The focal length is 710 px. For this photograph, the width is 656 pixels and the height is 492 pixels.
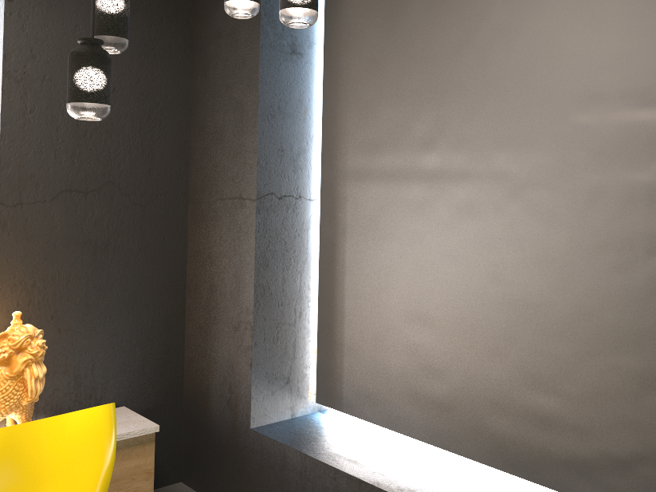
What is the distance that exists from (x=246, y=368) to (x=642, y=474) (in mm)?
1948

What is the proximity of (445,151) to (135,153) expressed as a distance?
1778 mm

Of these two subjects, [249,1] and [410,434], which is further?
[249,1]

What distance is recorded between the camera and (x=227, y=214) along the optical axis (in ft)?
12.9

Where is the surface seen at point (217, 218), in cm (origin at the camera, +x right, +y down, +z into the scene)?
(-63, -15, 401)

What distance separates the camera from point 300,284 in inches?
157

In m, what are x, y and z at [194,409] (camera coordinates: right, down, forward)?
(-0.78, 0.95, 4.24)

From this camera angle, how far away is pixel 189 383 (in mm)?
4279

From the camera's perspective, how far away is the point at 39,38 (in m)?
3.55

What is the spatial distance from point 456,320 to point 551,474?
74 centimetres

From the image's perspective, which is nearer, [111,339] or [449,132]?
[449,132]

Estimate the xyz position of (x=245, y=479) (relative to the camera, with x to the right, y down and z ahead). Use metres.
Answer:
(-0.44, 1.23, 3.88)

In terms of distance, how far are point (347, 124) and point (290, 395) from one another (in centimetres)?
153

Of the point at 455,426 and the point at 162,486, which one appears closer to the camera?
the point at 455,426

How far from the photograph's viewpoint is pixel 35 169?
3603 millimetres

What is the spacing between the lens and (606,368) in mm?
2819

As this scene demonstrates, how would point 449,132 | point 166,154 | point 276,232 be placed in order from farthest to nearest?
point 166,154 > point 276,232 > point 449,132

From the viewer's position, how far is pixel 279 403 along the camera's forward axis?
3955mm

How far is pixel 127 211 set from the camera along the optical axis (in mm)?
3976

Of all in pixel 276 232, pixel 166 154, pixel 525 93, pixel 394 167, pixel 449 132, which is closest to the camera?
pixel 525 93

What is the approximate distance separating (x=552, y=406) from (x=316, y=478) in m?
1.16

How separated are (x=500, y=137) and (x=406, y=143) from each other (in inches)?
21.3

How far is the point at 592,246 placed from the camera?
2.83m
